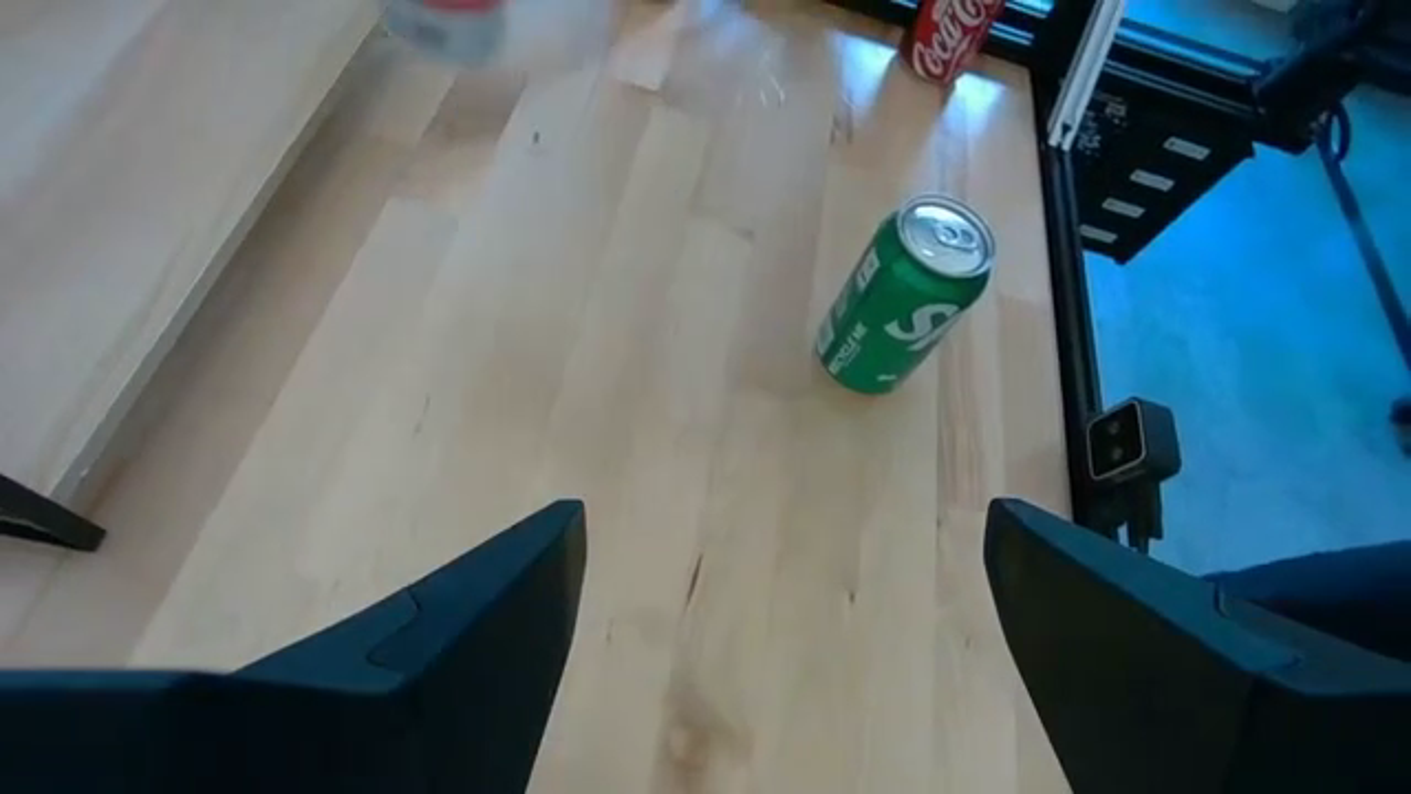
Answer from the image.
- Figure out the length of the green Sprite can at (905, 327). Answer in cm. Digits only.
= 12.6
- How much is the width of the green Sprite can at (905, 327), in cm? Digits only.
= 6.2
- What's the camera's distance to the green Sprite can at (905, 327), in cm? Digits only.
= 38.7
